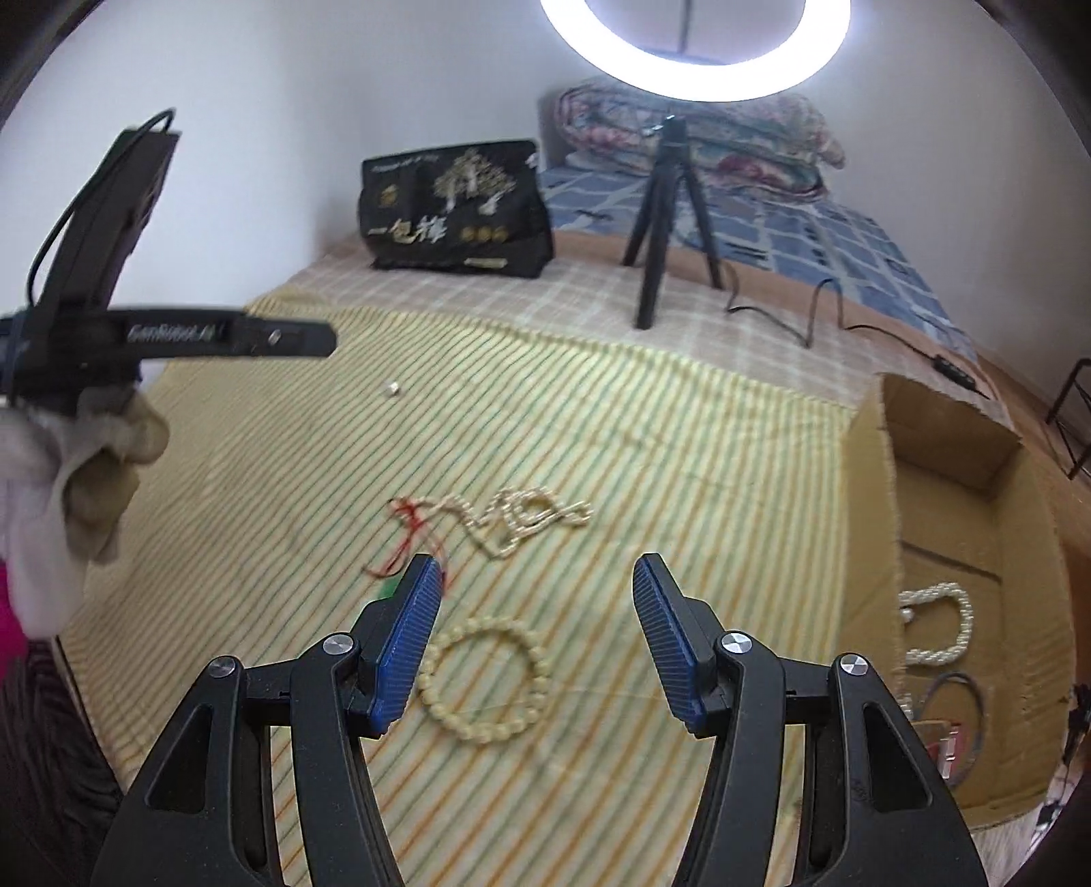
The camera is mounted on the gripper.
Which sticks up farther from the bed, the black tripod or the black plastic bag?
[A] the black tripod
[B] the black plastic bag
A

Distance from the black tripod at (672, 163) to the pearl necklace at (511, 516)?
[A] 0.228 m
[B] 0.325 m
B

